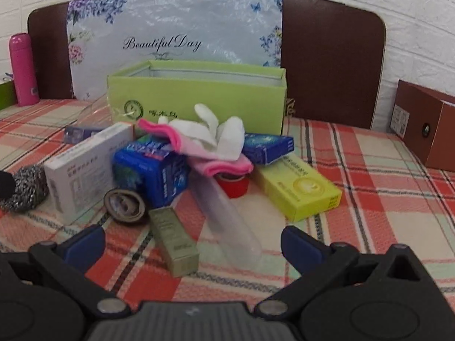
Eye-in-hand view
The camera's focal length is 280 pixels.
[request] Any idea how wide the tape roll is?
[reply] roughly 3 cm
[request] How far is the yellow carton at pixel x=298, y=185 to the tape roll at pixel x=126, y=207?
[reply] roughly 18 cm
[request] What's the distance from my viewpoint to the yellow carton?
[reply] roughly 28 cm
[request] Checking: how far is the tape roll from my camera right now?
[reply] roughly 25 cm
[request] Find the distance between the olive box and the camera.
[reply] roughly 20 cm
